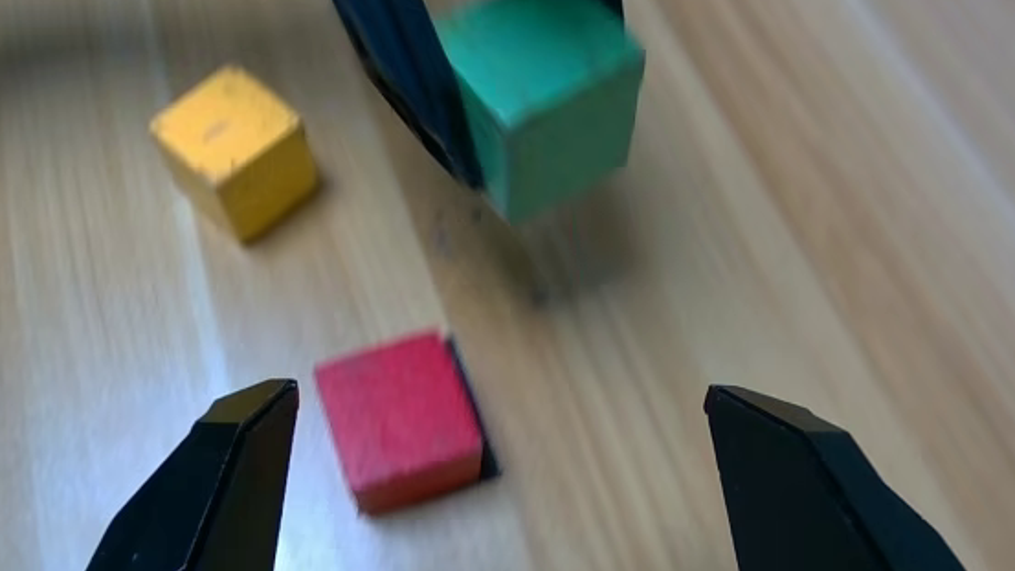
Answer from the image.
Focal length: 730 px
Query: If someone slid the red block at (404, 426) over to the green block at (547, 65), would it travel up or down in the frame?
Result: up
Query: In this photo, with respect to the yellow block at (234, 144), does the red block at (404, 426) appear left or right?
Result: right
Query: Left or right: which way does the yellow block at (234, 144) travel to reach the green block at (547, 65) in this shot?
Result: right
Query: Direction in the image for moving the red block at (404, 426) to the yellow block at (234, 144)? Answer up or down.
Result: up
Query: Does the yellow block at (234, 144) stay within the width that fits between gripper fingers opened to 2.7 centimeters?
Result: no
